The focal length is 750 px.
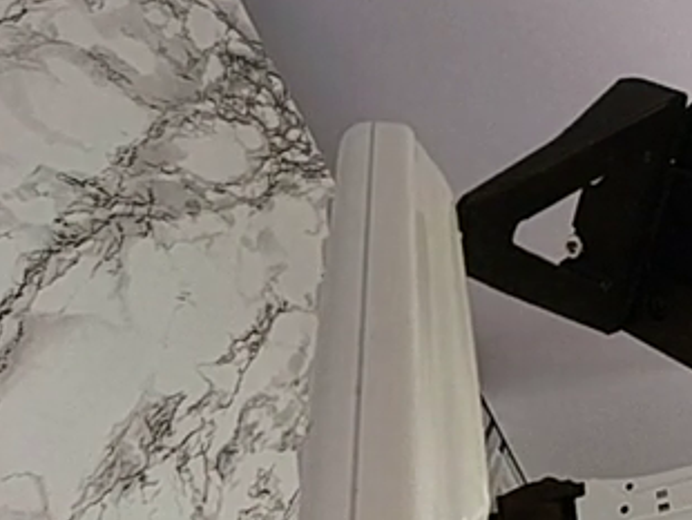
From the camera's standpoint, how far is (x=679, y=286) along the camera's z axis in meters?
0.18

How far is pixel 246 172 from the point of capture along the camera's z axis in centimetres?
59.7

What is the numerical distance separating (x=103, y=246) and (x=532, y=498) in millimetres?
356

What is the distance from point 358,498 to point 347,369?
1.9 centimetres

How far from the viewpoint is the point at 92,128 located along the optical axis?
1.549 feet

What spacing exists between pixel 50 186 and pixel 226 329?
15.9 centimetres

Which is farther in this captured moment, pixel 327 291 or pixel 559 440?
pixel 559 440

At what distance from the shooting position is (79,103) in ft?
1.54

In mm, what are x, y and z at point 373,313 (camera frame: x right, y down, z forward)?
(4, 7, 96)

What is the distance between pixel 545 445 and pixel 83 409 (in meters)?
0.55

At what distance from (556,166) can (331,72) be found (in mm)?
592

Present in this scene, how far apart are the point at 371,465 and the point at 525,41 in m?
0.61

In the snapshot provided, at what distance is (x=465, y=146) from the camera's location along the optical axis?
692 mm

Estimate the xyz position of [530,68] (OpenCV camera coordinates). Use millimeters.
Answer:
(163, -170, 641)

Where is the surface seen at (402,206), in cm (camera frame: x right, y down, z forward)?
(0.9, -0.8, 11.3)

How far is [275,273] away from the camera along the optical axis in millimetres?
584

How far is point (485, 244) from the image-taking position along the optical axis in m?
0.15

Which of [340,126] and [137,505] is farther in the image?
[340,126]

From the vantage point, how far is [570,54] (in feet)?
2.04

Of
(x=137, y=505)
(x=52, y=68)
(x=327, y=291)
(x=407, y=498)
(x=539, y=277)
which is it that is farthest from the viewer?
(x=52, y=68)

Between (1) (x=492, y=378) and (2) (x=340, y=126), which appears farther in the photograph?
(1) (x=492, y=378)

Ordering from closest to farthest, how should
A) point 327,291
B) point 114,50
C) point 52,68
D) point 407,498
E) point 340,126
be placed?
point 407,498 < point 327,291 < point 52,68 < point 114,50 < point 340,126

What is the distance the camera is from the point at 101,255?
44.8 centimetres
